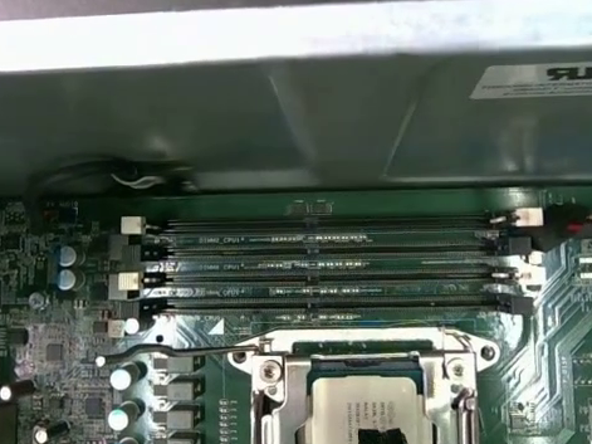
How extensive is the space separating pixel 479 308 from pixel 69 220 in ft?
0.54

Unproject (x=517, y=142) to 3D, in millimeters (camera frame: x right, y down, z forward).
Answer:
(60, -21, 132)

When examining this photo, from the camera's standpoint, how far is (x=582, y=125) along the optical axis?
0.11m

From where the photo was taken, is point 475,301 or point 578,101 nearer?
point 578,101

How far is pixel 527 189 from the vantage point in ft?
0.61

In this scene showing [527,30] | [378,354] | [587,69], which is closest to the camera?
[527,30]

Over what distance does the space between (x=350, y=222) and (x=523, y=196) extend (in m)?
0.07

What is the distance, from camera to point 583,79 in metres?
0.09

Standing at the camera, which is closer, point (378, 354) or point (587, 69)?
point (587, 69)

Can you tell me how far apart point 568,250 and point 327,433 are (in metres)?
0.11

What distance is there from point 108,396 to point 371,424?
103 millimetres

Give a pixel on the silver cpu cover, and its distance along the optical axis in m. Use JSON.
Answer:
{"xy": [274, 419], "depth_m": 0.184}

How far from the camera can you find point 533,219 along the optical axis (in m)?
0.17

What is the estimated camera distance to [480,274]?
7.25 inches

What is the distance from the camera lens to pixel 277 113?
0.365 ft

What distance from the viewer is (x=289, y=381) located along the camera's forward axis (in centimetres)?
18.3

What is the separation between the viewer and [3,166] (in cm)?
16.7

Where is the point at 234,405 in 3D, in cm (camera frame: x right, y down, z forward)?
(-2.4, 7.1, 19.2)
